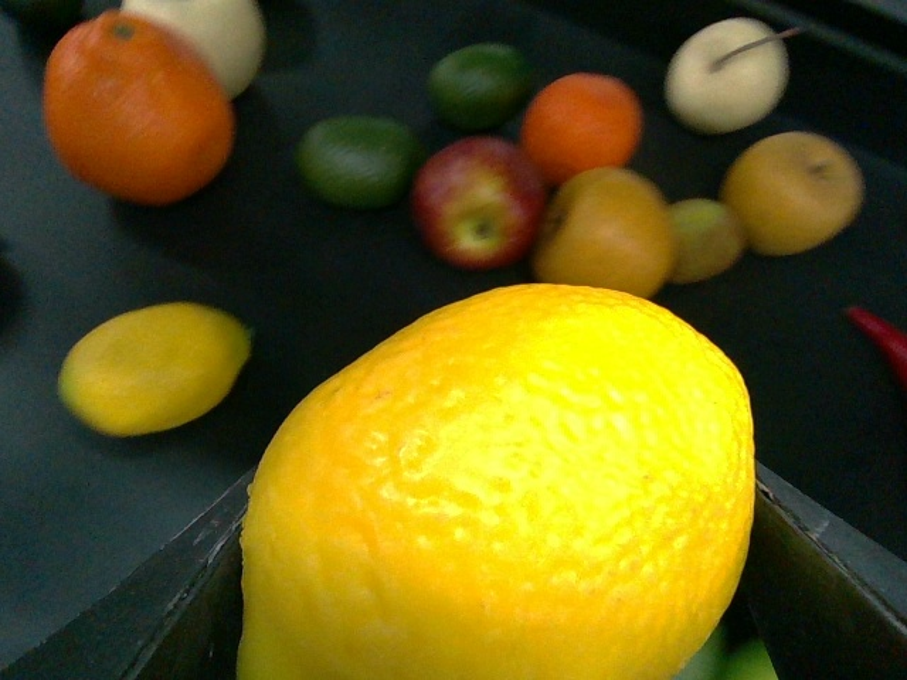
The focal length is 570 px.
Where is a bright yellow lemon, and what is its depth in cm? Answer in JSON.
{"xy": [510, 483], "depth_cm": 6.2}
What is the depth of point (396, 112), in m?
0.425
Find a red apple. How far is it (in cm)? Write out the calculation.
Pixel: (481, 203)
Opposite edges: (458, 141), (499, 265)
Span in the image = √((499 − 458)² + (265 − 141)²) = 131 px
Actual span ≈ 7.6 cm
Distance from the camera = focal length × actual span ÷ span in the image = 570 × 7.6 ÷ 131 = 33.1 cm
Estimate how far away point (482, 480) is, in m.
0.062
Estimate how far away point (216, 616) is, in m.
0.071
